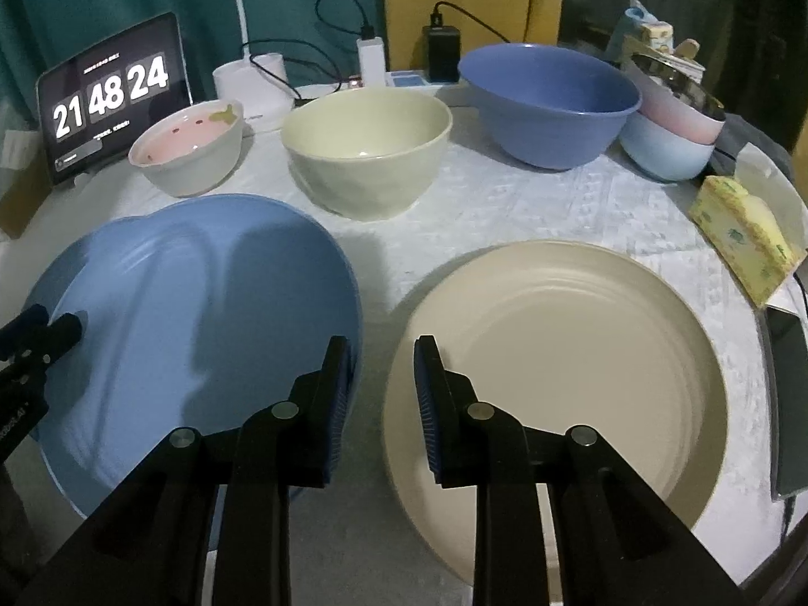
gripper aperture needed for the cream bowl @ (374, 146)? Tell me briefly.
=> About 3.8 inches, judging by the image.
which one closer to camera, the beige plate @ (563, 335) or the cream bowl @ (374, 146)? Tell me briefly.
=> That would be the beige plate.
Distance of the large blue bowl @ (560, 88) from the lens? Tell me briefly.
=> 11.5 inches or so.
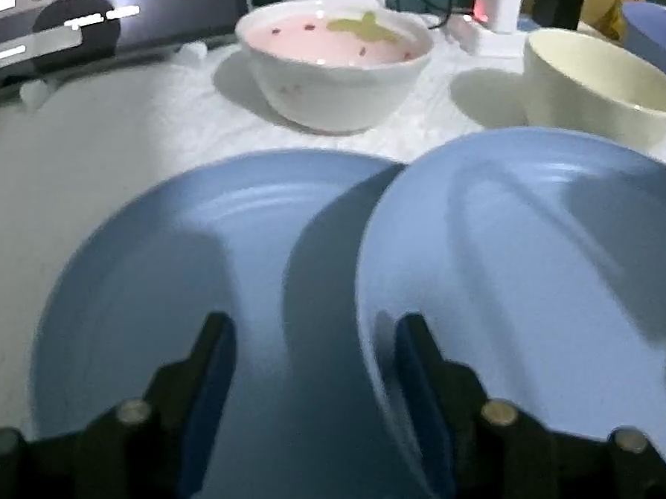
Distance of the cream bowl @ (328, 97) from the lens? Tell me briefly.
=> 9.4 inches or so.
